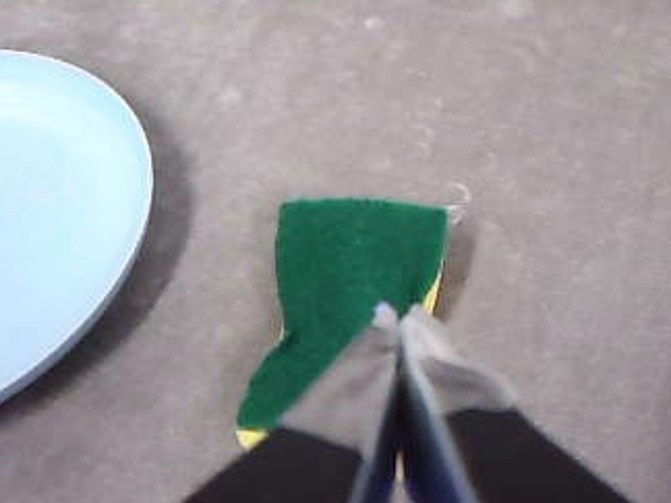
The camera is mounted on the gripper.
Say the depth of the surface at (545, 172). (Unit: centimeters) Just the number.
41.1
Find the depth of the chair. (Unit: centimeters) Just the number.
no chair in this image
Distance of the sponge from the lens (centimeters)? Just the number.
34.9
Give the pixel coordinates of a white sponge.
no white sponge visible
